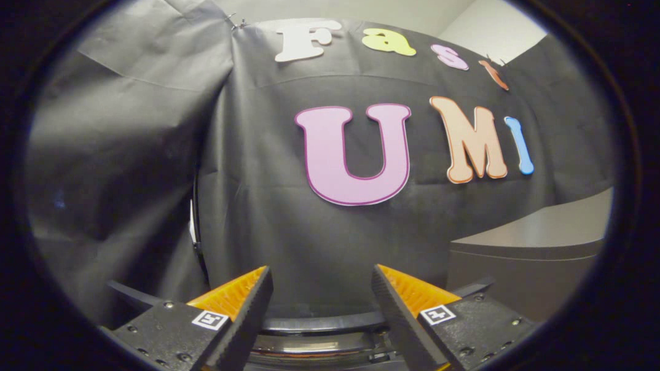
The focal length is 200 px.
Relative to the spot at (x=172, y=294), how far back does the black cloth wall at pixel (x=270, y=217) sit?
0.216 meters
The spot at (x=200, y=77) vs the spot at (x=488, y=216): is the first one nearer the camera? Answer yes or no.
yes
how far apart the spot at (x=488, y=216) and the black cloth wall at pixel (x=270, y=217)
0.634 meters
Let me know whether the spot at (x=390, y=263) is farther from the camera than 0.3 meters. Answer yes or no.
yes
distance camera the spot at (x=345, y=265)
0.459 meters
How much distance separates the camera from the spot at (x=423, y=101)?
0.506 meters
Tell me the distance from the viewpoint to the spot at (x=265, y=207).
0.474 meters
